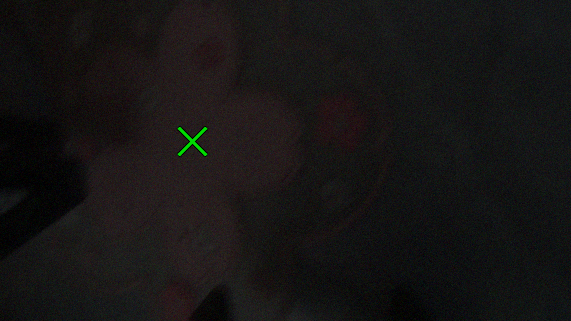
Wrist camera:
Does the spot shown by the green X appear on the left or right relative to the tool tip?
Left, I think.

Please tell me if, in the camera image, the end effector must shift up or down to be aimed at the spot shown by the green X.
Direction: up.

